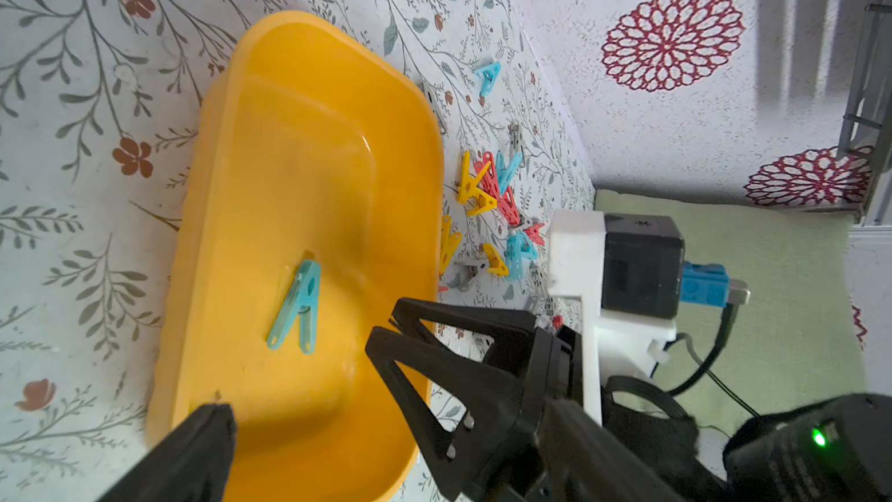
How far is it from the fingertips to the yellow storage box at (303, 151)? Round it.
~8 in
